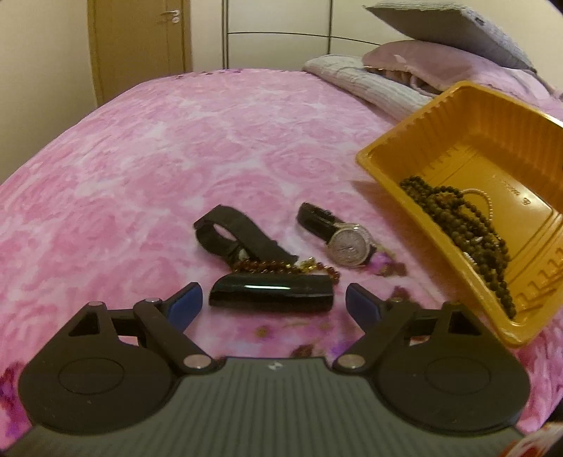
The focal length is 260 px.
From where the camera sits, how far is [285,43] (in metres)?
1.829

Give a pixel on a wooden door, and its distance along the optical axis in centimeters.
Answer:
[141, 39], 153.6 centimeters

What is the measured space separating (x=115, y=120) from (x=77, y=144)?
150 millimetres

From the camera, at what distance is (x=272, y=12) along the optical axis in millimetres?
1635

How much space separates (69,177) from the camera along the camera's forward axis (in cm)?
28.2

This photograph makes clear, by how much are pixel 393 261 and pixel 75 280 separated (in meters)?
0.253

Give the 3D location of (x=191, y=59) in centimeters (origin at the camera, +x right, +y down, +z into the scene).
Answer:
(-67.8, -133.2, 176.0)

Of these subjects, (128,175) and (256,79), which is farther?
(256,79)

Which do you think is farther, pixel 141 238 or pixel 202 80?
pixel 202 80

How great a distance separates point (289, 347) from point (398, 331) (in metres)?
0.078

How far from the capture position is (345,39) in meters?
1.824

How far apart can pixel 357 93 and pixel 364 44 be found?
5.763 feet

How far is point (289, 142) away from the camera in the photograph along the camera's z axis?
16.15 inches

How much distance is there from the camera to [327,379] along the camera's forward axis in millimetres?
53

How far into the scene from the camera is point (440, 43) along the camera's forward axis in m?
0.471

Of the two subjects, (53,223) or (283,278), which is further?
(53,223)

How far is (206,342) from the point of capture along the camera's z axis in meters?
0.133

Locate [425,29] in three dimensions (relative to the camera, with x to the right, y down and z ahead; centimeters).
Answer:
(39.7, -50.7, 45.8)

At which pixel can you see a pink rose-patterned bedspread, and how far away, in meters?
[158, 148], 0.377 meters
